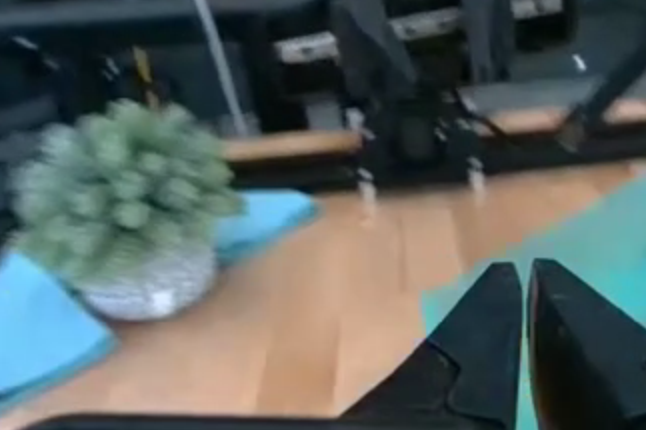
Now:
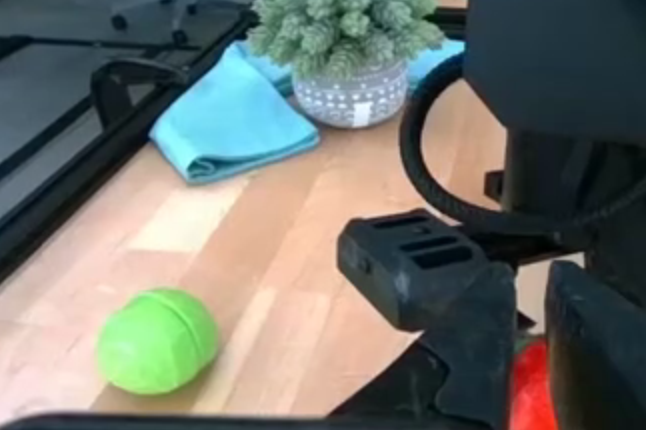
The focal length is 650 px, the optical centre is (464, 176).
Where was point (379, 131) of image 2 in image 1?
[186, 318]
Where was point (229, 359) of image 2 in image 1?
out of view
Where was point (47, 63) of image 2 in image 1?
out of view
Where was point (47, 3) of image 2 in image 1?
out of view
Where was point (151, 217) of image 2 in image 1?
out of view
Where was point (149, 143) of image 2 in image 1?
out of view
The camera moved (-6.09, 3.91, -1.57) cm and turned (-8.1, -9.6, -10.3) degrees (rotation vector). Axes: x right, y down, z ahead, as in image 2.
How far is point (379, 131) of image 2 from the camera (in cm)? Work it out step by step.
In image 1: (186, 318)
Lens distortion: small
Without the rotation = (186, 318) rotated by (8.1, 9.6, 10.3) degrees = (299, 180)
Disparity in x = 299 - 379 = -80 px
Pixels from centre = 299 - 464 = -165 px
Depth = (focal length * move right - pixels from centre * move ahead) / disparity = (650 * (-6.09) - (-165) * (-1.57)) / (-80) = (-3958.5 - 259.05) / (-80) = -4217.55 / (-80) = 52.7 cm
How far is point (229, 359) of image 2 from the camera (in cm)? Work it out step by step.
In image 1: out of view, so can't triangulate
Depth by eye ≈ 32.7 cm
